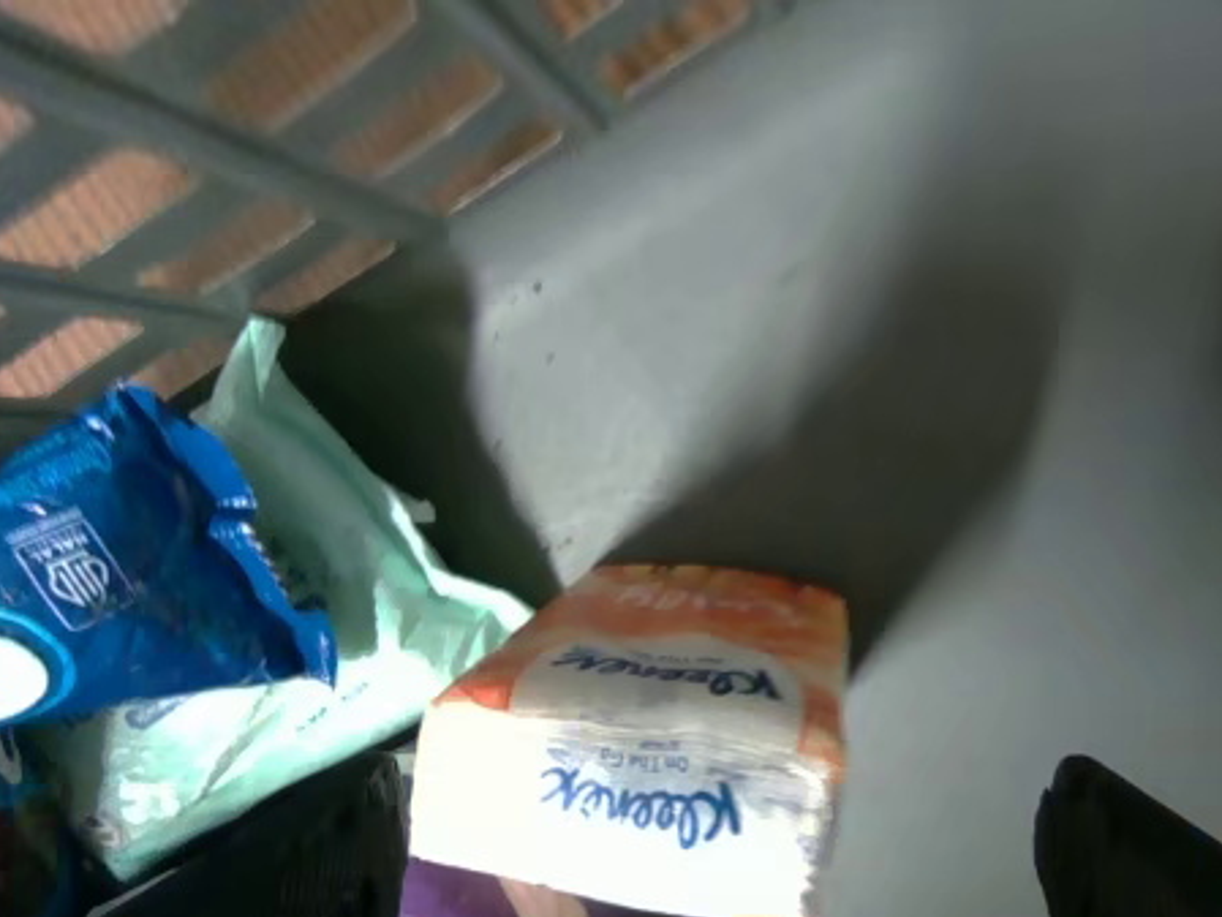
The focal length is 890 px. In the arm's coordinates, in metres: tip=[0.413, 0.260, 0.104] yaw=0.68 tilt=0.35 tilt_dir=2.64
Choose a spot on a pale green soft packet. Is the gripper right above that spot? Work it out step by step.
Pale green soft packet: at (161, 765)
Going straight down, the gripper lands at: (720, 761)
Error right in the image ≈ -0.118 m
Error up in the image ≈ -0.033 m
Image right, in the arm's axes = (cos(yaw), sin(yaw)) = (cos(0.68), sin(0.68)) = (0.778, 0.629)
Image up, in the arm's axes = (-sin(yaw), cos(yaw)) = (-0.629, 0.778)
Move = error right × image right + error up × image up = -0.118 × (0.778, 0.629) + (-0.033) × (-0.629, 0.778) = (-0.071, -0.100) m
Goal = tip + move = (0.413, 0.260) + (-0.071, -0.100) = (0.342, 0.160) m
Distance to move = √((-0.071)² + (-0.100)²) = 0.123 m
Lined up (within 0.02 m)? 0.123 ≥ 0.02, so no
